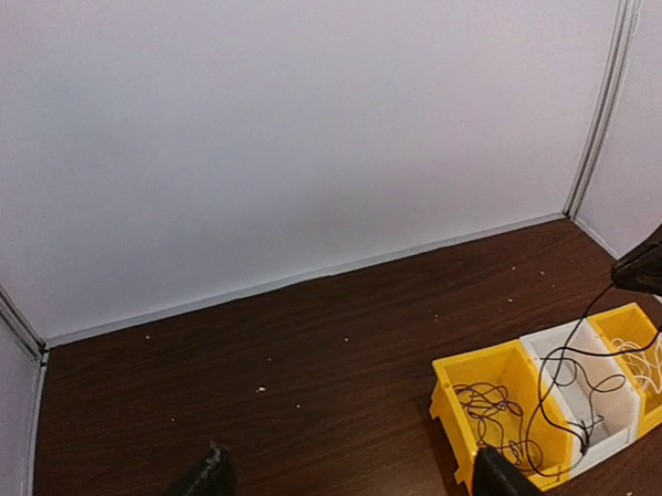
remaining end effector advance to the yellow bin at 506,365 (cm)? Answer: 28.8
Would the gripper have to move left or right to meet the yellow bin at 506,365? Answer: right
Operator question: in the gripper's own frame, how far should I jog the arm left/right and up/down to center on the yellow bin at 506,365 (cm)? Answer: right by 19.4 / down by 19.4
